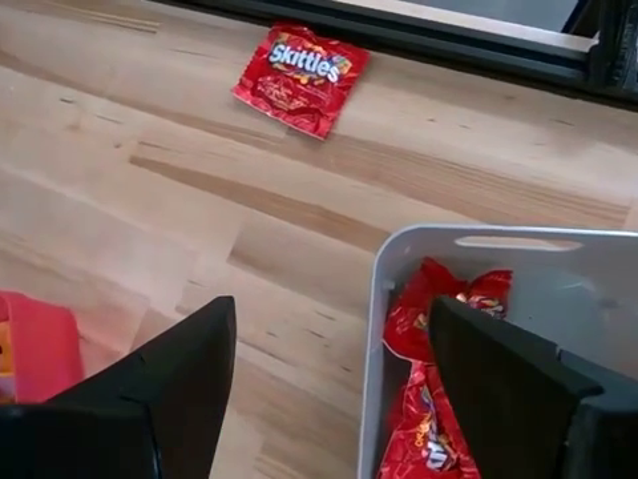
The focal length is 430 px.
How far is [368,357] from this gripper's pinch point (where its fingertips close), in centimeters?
10.1

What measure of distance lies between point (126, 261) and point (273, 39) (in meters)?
0.204

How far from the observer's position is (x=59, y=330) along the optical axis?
0.297 meters

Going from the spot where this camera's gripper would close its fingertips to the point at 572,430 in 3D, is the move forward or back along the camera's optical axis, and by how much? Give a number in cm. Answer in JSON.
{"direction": "back", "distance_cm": 4.9}

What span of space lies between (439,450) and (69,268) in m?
0.294

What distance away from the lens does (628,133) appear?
27.7cm

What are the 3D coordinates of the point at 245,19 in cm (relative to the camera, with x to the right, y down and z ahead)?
(-6.0, -17.7, 34.3)

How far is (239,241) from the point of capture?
31.0 centimetres

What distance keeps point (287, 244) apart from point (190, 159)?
0.105 metres

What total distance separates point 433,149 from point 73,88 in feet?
1.011

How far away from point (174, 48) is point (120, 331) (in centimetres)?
23.3

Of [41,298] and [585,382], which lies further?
[41,298]

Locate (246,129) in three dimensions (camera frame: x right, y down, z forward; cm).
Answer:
(-5.5, -8.3, 32.5)

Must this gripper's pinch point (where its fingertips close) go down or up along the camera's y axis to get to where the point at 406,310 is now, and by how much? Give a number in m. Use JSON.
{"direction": "down", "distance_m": 0.024}

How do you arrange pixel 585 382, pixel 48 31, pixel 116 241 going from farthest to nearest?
pixel 48 31, pixel 116 241, pixel 585 382

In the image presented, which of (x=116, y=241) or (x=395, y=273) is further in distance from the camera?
(x=116, y=241)

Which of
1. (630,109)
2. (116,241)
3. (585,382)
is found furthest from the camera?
(116,241)

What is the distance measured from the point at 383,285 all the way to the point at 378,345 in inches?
1.26

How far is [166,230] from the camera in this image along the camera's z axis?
0.322 m

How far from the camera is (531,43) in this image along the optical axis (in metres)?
0.283

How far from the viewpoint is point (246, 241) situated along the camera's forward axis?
309 mm

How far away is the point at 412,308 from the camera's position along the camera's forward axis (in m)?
0.260

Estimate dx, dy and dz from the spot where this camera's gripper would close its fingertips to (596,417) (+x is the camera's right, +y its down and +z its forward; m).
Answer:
(0.030, 0.004, -0.053)

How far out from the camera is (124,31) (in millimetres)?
364

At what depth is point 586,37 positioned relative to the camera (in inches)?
11.03

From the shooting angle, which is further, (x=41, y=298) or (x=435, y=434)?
(x=41, y=298)

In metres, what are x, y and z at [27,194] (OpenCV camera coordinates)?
(-0.249, -0.038, 0.352)
